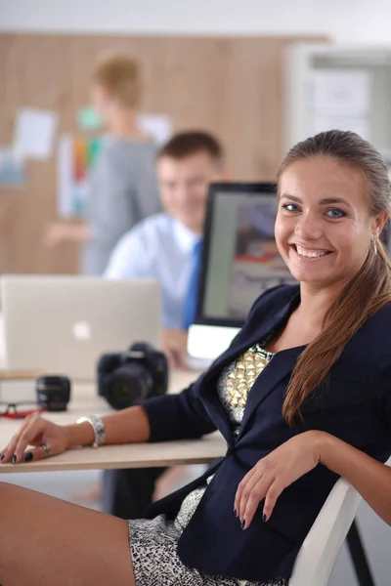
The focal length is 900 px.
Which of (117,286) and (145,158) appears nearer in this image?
(117,286)

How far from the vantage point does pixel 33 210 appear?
5.02 metres

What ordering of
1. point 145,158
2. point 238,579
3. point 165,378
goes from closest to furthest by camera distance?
1. point 238,579
2. point 165,378
3. point 145,158

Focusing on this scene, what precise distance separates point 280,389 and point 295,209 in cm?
29

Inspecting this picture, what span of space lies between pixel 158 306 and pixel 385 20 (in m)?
3.51

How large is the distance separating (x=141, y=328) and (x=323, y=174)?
1.00 metres

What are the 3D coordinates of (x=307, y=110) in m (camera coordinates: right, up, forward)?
(0.61, 1.00, 4.90)

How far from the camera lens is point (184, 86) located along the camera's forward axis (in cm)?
503

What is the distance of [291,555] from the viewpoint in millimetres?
1305

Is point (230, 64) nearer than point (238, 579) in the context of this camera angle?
No

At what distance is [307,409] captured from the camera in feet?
4.38

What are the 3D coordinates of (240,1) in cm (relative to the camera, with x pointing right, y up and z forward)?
(26, 167, 512)

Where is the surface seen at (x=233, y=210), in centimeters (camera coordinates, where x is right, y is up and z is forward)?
(10, 21, 229)

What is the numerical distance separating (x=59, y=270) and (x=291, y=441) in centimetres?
386

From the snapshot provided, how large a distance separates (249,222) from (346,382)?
1.02 metres

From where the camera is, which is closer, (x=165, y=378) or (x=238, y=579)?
(x=238, y=579)

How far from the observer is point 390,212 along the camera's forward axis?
1463mm

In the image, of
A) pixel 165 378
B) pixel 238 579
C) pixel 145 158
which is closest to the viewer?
pixel 238 579

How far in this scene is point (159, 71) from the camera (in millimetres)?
4996

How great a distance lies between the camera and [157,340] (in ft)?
7.64

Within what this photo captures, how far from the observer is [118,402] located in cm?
194

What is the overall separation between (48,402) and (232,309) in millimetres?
572

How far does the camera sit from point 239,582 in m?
1.32
